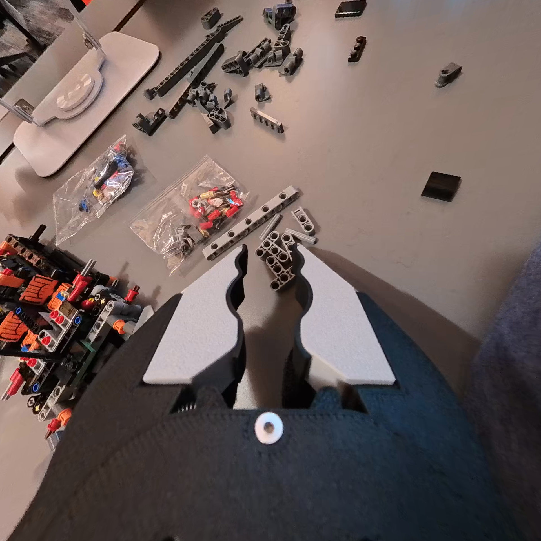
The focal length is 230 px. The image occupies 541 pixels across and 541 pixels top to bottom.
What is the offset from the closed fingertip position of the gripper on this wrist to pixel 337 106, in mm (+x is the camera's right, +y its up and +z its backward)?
(55, 121, -37)

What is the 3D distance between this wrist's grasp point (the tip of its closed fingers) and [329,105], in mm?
139

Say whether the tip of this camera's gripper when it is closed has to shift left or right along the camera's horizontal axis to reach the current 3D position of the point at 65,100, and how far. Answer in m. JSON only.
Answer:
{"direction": "left", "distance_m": 0.277}

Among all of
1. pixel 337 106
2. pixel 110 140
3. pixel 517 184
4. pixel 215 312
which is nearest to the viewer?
pixel 215 312

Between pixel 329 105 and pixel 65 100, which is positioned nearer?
pixel 329 105

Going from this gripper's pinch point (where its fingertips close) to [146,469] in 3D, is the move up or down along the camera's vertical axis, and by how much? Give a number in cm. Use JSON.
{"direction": "down", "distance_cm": 5.4}

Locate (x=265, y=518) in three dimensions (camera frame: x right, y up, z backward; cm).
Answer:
(-0.1, -4.2, -3.8)

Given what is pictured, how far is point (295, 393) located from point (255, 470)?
10.0 centimetres

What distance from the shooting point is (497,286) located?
0.122m

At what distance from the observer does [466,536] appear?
3.6 centimetres

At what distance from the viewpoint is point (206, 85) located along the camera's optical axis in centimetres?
23.5

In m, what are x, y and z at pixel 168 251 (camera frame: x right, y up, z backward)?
(-0.082, 0.015, -0.182)

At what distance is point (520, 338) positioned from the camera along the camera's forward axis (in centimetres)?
11.0

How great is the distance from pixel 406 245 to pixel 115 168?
27.0 centimetres

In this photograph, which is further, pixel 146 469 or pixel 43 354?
pixel 43 354

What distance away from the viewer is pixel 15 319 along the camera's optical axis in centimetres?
18.2

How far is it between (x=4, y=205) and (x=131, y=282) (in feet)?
0.879

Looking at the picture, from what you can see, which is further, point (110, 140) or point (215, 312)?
point (110, 140)

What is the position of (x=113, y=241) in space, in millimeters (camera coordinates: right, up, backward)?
(-152, 28, -219)

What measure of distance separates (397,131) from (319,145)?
5.7 cm

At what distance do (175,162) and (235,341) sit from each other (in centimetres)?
21.8

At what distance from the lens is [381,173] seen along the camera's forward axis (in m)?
0.160

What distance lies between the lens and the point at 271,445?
1.85 inches

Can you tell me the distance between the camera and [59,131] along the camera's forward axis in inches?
11.99

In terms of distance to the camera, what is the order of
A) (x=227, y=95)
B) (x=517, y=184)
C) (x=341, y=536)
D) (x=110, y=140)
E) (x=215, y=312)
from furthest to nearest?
(x=110, y=140)
(x=227, y=95)
(x=517, y=184)
(x=215, y=312)
(x=341, y=536)

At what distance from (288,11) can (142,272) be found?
0.295 metres

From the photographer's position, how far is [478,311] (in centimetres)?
12.2
